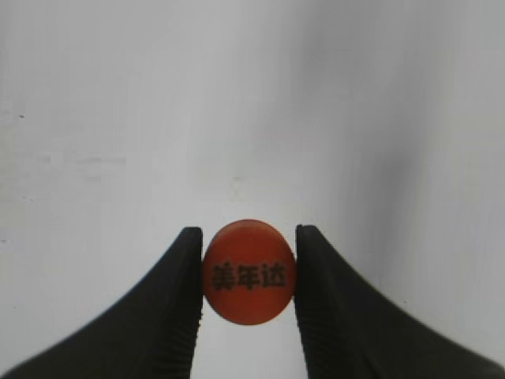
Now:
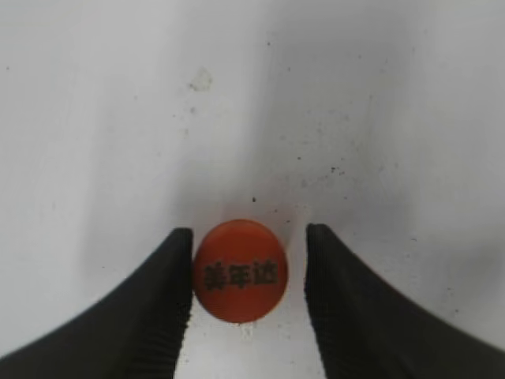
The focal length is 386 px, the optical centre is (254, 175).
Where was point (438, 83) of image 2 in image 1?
[354, 204]
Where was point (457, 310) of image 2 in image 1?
hidden
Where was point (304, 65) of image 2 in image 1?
[286, 190]
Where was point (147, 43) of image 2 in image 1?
[207, 173]
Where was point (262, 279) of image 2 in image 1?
moved
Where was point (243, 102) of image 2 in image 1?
[254, 206]
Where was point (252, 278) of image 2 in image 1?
moved
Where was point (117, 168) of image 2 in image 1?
hidden
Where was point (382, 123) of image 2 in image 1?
[325, 222]
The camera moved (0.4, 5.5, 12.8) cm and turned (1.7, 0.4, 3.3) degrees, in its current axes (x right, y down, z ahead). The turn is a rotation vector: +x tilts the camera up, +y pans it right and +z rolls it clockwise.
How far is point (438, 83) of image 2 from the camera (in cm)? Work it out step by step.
In image 1: (354, 204)
Lens distortion: small
Without the rotation = (354, 204) rotated by (-1.7, -0.4, -3.3) degrees = (353, 210)
Shift in y = 210 − 83 = 127 px
Pixels from centre = 210 − 175 = 35 px
Depth = (focal length × move down − pixels from centre × move ahead) ÷ shift = (386 × 5.5 − 35 × 12.8) ÷ 127 = (2123 − 448) ÷ 127 = 1675 ÷ 127 = 13.2 cm
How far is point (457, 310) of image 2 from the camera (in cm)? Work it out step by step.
In image 1: hidden, so can't triangulate
Estimated depth ≈ 13.9 cm
